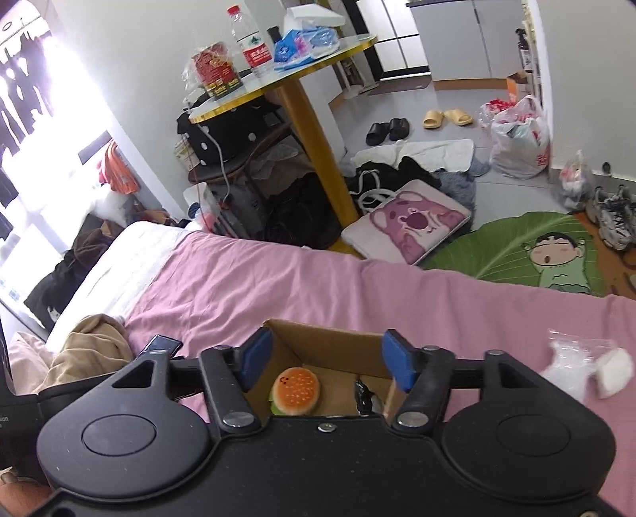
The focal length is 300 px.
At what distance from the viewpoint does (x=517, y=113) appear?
895mm

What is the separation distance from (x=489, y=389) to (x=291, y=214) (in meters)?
1.121

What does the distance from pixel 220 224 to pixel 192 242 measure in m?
0.579

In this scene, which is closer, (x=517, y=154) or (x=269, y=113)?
(x=517, y=154)

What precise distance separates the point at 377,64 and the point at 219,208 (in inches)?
89.10

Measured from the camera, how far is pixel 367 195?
43.50 inches

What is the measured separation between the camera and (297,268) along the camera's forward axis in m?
0.441

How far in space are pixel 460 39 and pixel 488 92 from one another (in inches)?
17.26

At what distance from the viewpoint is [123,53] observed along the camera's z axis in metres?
0.845

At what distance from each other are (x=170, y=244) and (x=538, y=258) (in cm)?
106.6

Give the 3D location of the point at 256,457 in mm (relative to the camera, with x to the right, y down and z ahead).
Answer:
(-13, 36, 45)

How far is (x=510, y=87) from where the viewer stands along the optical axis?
3.614 ft

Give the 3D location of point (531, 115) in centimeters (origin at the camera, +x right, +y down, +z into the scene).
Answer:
(82.6, -59.2, 86.8)

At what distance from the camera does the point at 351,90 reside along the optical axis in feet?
7.994

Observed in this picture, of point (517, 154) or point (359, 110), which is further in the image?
point (359, 110)

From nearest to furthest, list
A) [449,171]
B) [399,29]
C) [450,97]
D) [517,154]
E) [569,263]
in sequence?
[569,263] → [517,154] → [449,171] → [450,97] → [399,29]

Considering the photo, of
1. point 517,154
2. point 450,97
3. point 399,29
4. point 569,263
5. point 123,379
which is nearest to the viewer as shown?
point 123,379

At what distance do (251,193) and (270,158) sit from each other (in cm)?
32.2

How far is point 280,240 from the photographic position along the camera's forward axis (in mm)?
1138

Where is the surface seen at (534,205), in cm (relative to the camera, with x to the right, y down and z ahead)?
(76.7, -21.1, 88.2)

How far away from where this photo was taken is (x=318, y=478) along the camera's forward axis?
0.041m

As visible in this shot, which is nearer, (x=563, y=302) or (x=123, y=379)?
(x=123, y=379)

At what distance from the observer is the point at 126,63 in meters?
0.880
